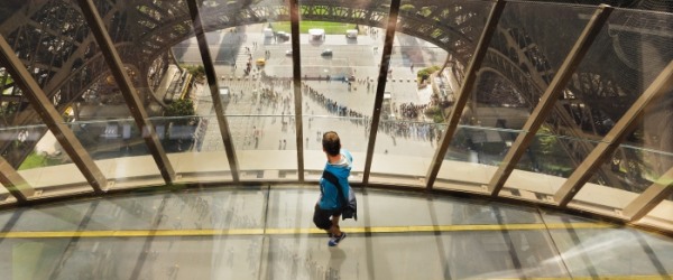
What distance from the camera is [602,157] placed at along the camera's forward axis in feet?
16.7

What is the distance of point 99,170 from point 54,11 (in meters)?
2.23

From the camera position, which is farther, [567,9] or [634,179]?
[634,179]

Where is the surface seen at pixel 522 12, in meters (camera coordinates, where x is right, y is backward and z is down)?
(1.62, -3.85, -1.11)

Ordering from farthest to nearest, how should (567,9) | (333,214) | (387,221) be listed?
1. (387,221)
2. (333,214)
3. (567,9)

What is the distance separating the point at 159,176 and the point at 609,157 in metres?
5.40

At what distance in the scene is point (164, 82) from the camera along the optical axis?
452cm

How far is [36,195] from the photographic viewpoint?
212 inches

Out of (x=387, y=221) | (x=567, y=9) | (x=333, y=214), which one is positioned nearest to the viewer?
(x=567, y=9)

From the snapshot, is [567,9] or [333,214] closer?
[567,9]

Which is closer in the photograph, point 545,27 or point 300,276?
point 545,27

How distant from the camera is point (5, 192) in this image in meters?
5.22

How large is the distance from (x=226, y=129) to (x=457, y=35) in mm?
2769

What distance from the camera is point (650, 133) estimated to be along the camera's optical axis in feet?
15.4

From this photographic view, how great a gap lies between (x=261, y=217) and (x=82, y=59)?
2.57m

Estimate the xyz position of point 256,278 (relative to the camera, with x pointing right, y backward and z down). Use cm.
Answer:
(-86, -474, 149)

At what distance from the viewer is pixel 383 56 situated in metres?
4.25

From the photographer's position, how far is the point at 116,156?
5324 millimetres

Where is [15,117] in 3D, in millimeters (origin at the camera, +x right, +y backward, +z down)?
(-3420, -4688, -245)

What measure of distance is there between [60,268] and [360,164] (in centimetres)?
358

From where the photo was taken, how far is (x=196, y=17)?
389 cm

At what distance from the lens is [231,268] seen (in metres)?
4.84

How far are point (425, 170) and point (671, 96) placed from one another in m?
2.64
